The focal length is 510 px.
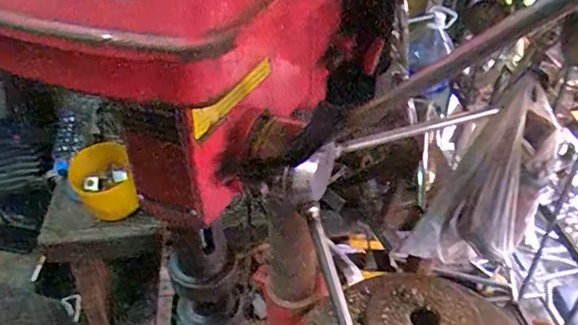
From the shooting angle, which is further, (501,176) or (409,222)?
(409,222)

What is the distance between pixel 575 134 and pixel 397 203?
0.374m

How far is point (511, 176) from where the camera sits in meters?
0.851

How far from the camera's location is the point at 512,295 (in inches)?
44.11

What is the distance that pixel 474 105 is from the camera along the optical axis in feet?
3.609

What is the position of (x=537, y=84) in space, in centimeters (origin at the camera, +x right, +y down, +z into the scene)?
(39.5, -12.4, 81.5)

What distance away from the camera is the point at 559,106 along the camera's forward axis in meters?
0.960

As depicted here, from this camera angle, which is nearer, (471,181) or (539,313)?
(471,181)

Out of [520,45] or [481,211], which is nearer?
[481,211]

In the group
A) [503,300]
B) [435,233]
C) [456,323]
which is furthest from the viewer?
[503,300]

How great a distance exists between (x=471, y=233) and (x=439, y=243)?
73mm

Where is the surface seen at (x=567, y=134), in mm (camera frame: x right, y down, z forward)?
(538, -55, 990)

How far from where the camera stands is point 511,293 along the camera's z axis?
3.698 ft

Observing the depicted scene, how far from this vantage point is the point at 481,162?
861mm

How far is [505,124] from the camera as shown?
2.734 feet

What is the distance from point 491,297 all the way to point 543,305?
4.37 inches

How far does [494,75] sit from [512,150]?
282mm

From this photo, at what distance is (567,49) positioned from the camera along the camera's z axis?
0.925m

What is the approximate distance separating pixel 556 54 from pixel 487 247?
383mm

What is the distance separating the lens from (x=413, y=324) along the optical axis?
558 millimetres

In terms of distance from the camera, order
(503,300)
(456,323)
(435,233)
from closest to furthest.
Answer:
(456,323) → (435,233) → (503,300)

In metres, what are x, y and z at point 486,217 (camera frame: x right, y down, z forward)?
(0.338, 0.095, 0.877)

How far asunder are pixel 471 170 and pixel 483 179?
2.4 centimetres
